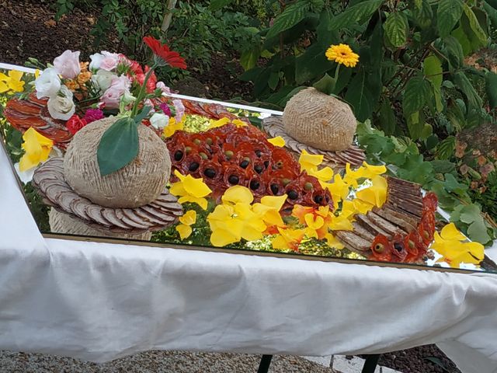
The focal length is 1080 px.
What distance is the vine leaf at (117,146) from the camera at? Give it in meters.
Approximately 2.065 m.

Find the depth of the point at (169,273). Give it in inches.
Somewhere near 78.9 in.

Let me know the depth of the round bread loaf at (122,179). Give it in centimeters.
Roughly 206.7 cm from the viewpoint.

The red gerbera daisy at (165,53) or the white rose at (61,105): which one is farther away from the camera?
The white rose is more distant.

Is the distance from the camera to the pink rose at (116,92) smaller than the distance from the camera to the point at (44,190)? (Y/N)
N

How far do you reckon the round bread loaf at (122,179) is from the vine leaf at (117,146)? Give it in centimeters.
Around 6.5 cm.

